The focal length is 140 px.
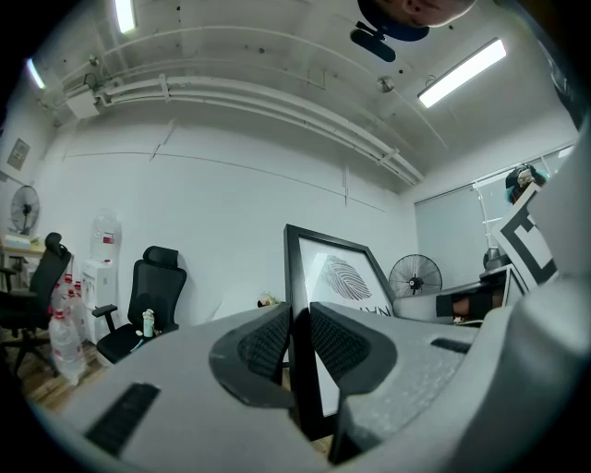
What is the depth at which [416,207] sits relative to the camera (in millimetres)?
2105

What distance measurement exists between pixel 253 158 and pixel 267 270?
130.7 cm

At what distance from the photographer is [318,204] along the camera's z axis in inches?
67.15

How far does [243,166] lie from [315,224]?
108.6 centimetres

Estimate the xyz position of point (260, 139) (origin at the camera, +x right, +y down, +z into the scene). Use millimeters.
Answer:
(-475, -1270, 1598)

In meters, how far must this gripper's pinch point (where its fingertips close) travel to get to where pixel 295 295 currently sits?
0.014

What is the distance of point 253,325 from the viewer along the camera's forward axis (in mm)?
72

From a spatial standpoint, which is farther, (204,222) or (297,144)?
(297,144)

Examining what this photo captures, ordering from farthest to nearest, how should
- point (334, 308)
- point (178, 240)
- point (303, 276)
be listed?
point (178, 240)
point (303, 276)
point (334, 308)

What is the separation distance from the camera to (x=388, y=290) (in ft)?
0.514

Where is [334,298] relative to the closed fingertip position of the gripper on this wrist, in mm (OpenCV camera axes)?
(31, 13, 24)

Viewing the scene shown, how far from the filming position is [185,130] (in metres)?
1.255

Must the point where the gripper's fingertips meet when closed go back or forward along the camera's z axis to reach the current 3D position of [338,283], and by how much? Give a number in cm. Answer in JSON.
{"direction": "forward", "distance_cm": 3.6}

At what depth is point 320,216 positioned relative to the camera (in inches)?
66.45

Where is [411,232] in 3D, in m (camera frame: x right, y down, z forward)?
(2.057, -0.050, 2.098)

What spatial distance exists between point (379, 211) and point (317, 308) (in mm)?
2497

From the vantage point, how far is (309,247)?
162 mm

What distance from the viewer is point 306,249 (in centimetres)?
15.7

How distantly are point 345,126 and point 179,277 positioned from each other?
7.701 feet

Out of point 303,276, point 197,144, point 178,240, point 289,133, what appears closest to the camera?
point 303,276

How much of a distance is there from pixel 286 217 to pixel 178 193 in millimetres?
1200

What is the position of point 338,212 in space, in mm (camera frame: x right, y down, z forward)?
(553, -308, 1801)

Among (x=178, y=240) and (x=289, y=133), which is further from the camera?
(x=289, y=133)

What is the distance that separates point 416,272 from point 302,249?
2285mm

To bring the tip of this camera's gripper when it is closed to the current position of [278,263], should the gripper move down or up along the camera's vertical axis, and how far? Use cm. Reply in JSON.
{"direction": "down", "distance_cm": 24.4}

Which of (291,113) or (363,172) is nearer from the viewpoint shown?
(291,113)

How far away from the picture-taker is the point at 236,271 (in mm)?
1267
